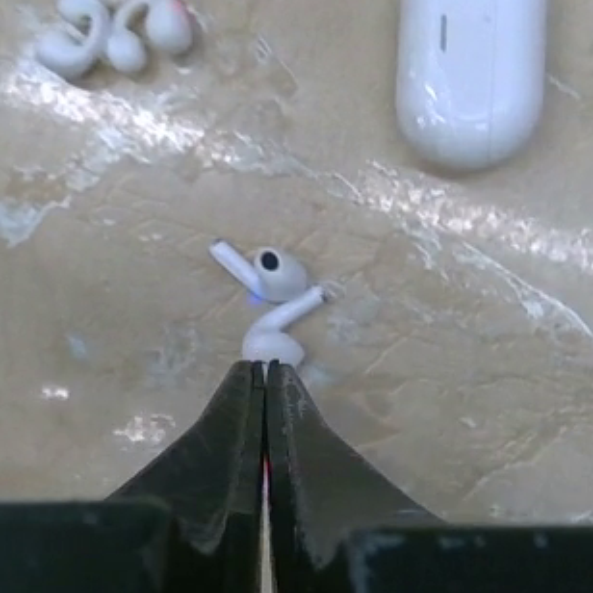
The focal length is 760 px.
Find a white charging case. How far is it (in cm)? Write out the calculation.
Location: (474, 12)
Endpoints: (398, 44), (545, 51)
Span in the image = √((545 - 398)² + (51 - 44)²) = 147 px
Real span ≈ 3.9 cm
Depth = focal length · real span / span in the image = 760 · 3.9 / 147 = 20.2 cm
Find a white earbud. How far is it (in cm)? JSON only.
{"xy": [68, 51], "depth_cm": 23.0}
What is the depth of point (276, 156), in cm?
23.3
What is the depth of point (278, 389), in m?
0.125
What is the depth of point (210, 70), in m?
0.237
